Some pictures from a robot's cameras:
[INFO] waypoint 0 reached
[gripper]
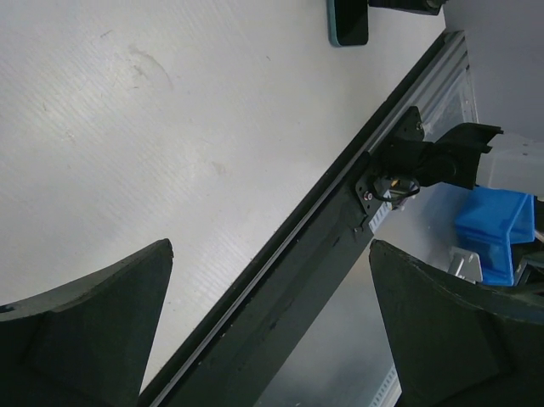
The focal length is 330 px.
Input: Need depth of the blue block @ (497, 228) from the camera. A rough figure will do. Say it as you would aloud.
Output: Seventy centimetres.
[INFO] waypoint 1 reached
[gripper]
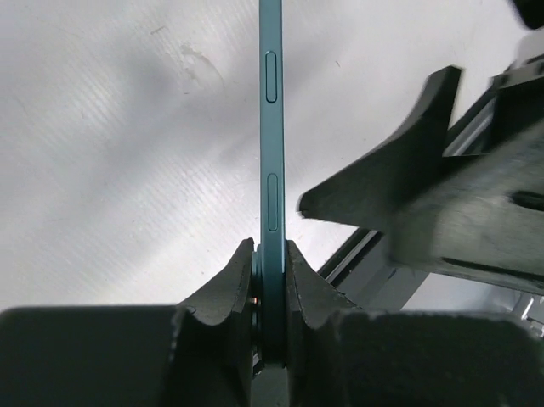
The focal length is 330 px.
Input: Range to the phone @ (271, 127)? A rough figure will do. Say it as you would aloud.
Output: Eleven centimetres.
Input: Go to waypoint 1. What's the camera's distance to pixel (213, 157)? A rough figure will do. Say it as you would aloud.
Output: Twenty-six centimetres.
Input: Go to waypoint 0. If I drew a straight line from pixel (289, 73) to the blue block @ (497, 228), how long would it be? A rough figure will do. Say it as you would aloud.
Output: Sixty centimetres.
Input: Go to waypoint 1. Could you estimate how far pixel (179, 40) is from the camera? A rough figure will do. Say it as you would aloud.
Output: Twenty-three centimetres.
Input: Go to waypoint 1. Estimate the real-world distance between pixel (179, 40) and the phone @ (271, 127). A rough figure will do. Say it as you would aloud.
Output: Sixteen centimetres.
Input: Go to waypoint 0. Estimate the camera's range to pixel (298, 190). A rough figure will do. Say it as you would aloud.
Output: Forty-three centimetres.
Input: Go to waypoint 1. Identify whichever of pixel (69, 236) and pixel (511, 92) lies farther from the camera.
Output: Pixel (69, 236).
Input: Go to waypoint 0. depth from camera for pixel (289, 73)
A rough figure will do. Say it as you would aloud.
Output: Thirty-eight centimetres.
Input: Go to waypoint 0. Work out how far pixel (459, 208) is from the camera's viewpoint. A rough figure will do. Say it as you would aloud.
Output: Seventy-eight centimetres.
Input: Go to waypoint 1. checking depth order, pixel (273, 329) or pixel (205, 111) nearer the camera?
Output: Pixel (273, 329).
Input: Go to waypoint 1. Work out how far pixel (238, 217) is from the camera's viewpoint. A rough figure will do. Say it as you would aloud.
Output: Twenty-nine centimetres.
